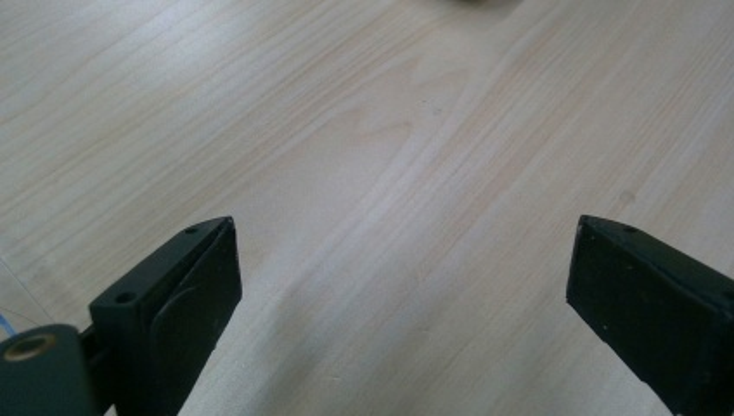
delta depth point 561,156 vs point 523,333?
2.6 cm
what is distance of point 288,245 to the camera
14.2 cm
Can you tell how far point 125,224 is from the camera?
14.2 cm
Give the depth of point 286,300 relative to the camera.
13.5 cm
